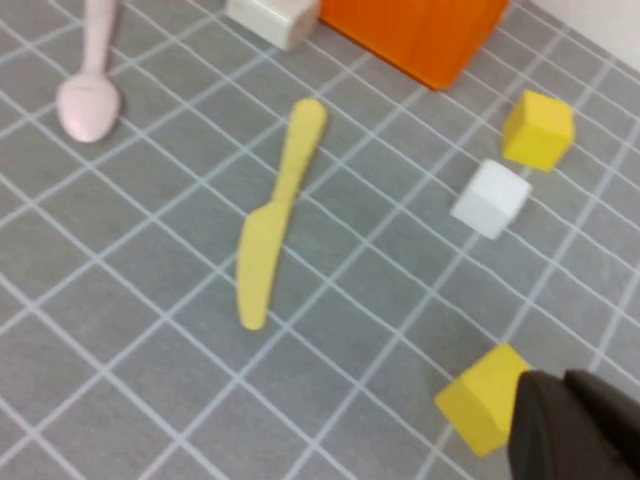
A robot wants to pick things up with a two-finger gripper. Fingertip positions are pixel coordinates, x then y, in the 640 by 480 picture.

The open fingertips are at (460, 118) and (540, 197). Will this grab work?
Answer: No

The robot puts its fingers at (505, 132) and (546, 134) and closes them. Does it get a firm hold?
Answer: No

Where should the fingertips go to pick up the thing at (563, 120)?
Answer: [[487, 106], [565, 182]]

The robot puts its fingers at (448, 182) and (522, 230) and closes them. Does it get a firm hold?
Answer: Yes

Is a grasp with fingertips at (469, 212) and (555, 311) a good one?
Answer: No

